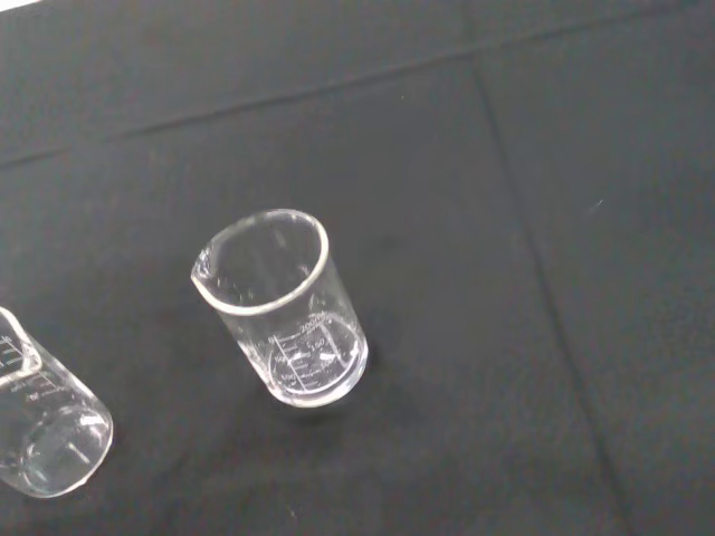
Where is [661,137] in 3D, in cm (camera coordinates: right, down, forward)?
(20.2, -8.8, 46.2)

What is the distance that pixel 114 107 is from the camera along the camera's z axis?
645 millimetres

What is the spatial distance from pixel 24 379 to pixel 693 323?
1.136 feet

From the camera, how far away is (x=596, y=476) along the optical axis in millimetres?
327

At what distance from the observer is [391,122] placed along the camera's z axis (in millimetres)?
539

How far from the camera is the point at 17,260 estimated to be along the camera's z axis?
53.2 cm

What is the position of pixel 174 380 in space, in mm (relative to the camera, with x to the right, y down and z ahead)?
(-114, 69, 421)

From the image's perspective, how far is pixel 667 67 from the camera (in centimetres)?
50.7

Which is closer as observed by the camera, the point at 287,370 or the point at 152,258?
the point at 287,370

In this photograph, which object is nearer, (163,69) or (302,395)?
(302,395)

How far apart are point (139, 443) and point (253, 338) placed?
0.384ft

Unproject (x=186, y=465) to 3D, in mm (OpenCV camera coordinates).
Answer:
(-97, 109, 381)

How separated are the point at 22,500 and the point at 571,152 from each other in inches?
15.98

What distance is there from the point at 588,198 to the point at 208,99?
35.2 cm

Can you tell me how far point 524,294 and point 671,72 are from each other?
0.750 ft

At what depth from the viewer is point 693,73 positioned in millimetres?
497

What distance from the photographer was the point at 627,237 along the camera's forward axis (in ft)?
1.360

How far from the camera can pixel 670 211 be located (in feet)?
1.377

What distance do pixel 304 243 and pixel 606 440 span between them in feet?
0.589

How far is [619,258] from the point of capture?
40.5 centimetres

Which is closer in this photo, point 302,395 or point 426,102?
point 302,395

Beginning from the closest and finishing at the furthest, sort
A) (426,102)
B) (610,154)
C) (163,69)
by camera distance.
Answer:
1. (610,154)
2. (426,102)
3. (163,69)

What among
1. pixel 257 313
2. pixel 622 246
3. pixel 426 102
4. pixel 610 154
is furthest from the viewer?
pixel 426 102
